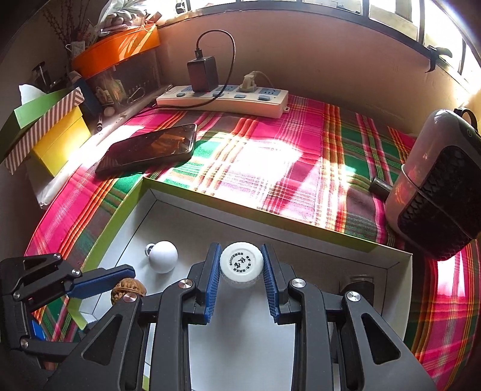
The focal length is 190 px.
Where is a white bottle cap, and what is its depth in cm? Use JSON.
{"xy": [242, 262], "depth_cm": 10.8}
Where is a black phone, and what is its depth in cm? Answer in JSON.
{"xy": [151, 147], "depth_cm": 22.6}
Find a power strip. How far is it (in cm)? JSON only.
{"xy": [222, 101], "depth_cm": 27.2}
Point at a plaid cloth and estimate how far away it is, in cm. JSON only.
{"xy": [270, 157], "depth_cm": 20.9}
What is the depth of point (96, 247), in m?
0.12
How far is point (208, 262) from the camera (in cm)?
9.7
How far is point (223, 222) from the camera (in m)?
0.16
